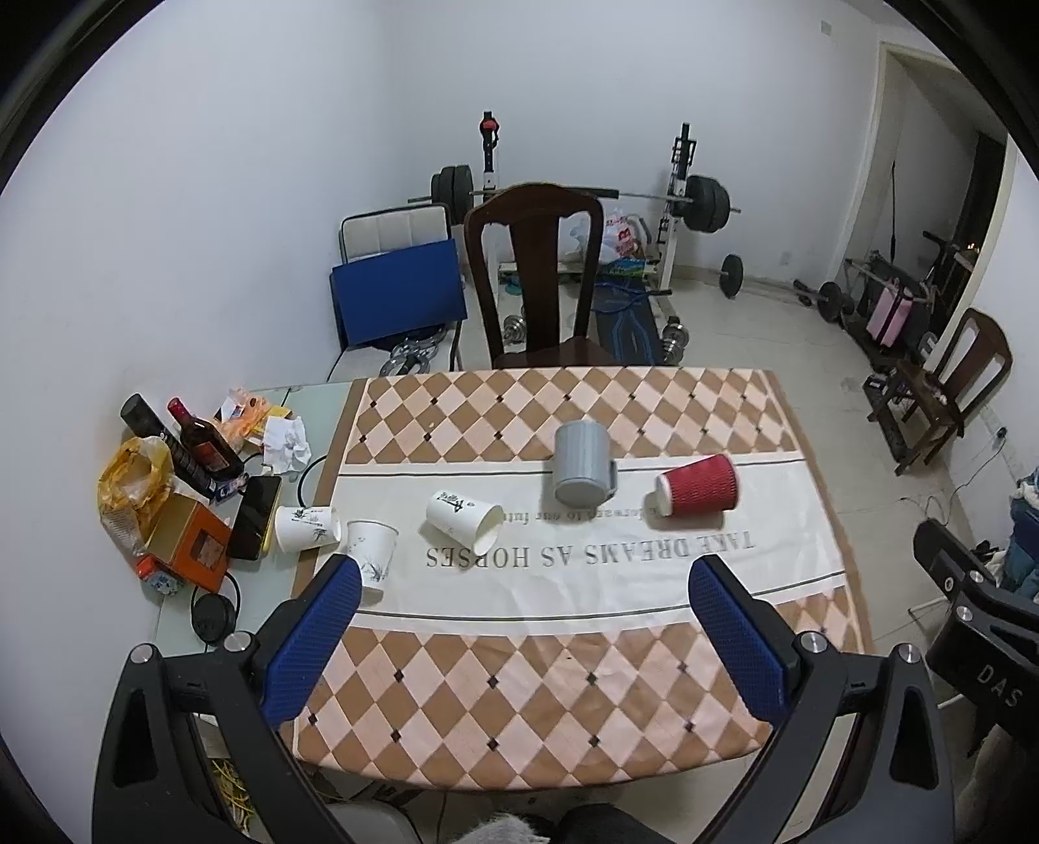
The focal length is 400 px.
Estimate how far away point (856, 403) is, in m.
1.668
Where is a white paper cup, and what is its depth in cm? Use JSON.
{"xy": [467, 520], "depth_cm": 49.1}
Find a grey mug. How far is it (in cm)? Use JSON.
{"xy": [582, 464], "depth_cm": 53.0}
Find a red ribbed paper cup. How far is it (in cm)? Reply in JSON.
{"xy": [705, 485], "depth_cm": 50.4}
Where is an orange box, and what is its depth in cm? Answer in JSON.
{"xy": [189, 537], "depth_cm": 41.9}
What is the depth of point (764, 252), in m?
2.158
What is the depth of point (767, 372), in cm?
74.4
